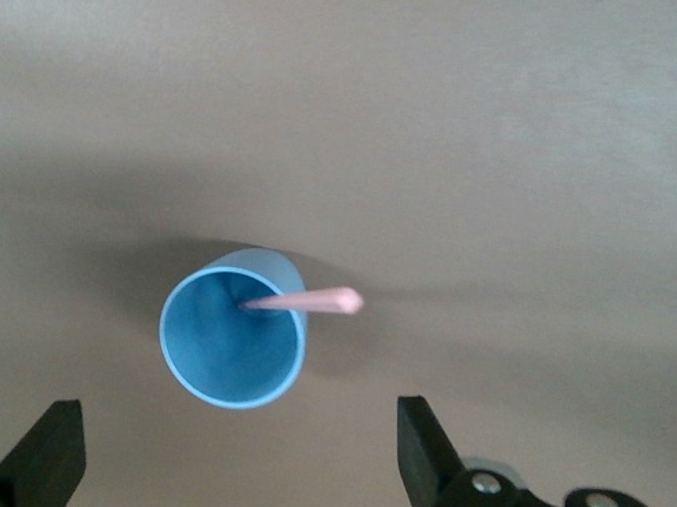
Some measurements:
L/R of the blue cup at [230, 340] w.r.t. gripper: left
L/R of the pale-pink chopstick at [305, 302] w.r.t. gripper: right
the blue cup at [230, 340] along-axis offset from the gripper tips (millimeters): 186
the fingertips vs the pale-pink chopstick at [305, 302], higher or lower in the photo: lower
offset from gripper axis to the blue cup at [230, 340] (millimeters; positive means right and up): [-19, -48]
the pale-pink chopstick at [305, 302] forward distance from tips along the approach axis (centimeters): 12.1
